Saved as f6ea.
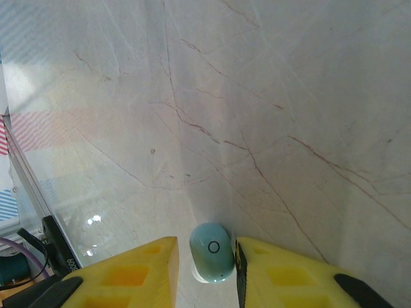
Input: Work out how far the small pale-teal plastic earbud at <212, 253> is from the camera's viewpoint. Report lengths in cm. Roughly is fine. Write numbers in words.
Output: Nine centimetres
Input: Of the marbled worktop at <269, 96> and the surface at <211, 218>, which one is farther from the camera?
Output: The surface at <211, 218>
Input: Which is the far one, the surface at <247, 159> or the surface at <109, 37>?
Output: The surface at <109, 37>
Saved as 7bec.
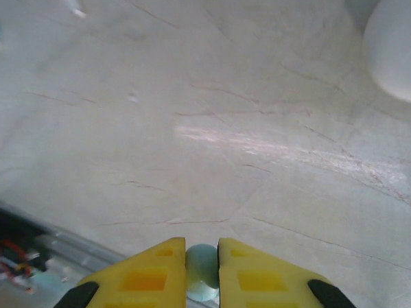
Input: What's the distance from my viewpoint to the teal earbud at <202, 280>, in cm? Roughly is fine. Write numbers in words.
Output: Nine centimetres
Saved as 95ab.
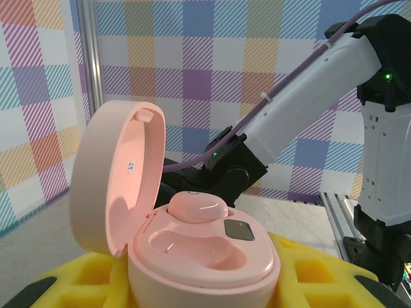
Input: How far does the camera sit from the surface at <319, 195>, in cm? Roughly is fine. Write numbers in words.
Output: Seventy-seven centimetres
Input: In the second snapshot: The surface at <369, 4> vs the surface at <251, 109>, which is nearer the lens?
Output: The surface at <369, 4>
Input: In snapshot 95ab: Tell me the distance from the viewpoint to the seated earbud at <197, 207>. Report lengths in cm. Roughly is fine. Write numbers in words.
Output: Eight centimetres
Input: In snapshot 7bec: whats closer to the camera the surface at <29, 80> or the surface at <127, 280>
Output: The surface at <127, 280>
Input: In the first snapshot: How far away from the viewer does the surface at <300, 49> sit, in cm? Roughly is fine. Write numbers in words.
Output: Six centimetres
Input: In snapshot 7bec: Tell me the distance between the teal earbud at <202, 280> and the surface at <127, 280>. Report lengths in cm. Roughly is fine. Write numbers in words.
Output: Three centimetres
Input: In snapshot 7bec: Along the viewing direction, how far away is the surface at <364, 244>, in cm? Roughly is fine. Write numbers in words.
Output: Sixteen centimetres
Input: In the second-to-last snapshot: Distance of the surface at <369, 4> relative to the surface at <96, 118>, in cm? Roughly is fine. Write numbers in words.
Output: Eighteen centimetres
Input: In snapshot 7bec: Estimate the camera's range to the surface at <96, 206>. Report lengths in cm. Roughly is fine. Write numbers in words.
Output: Twenty-four centimetres
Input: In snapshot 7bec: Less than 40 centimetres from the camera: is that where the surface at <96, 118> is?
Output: Yes
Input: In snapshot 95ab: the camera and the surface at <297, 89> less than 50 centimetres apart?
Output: Yes
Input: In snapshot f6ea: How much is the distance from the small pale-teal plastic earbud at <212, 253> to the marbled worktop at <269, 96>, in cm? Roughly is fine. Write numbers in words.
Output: Six centimetres
